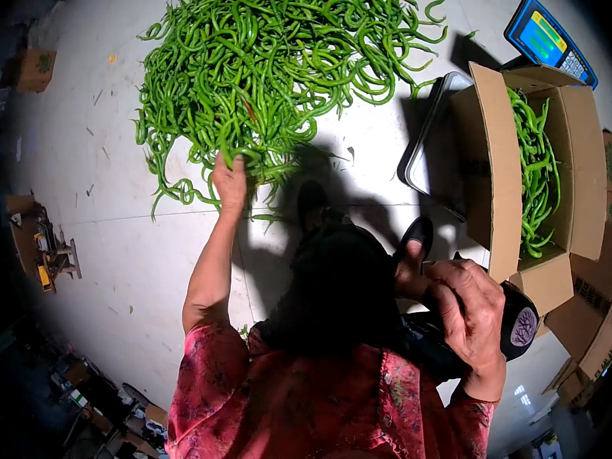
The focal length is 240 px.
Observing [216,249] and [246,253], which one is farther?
[246,253]

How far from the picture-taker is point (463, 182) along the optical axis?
0.478m

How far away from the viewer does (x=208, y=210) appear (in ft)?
2.292

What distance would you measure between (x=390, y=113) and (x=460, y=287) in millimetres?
536

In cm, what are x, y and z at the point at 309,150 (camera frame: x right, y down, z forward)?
(1.1, -20.7, 59.8)

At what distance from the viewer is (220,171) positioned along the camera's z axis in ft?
1.405

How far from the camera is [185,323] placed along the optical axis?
13.49 inches

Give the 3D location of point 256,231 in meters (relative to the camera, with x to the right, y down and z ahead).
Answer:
(-0.147, 0.007, 0.688)

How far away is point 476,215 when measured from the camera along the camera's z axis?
489 mm

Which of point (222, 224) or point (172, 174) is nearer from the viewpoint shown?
point (222, 224)

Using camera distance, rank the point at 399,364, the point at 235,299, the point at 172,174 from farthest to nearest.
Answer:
1. the point at 235,299
2. the point at 172,174
3. the point at 399,364

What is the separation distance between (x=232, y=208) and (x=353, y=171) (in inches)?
13.40

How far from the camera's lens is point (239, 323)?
79.5 centimetres

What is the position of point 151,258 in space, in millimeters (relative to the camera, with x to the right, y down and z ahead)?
(-626, 117, 806)

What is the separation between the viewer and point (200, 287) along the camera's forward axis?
377 millimetres

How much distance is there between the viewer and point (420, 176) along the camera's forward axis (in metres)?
0.506

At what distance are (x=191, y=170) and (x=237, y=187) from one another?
0.333 meters

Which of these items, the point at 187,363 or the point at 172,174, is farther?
the point at 172,174

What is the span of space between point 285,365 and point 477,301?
24.4 cm

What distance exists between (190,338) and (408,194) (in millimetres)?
616

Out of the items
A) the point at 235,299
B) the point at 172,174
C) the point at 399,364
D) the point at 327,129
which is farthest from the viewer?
the point at 235,299

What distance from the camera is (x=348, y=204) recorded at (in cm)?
63.0

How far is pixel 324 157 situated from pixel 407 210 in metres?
0.278
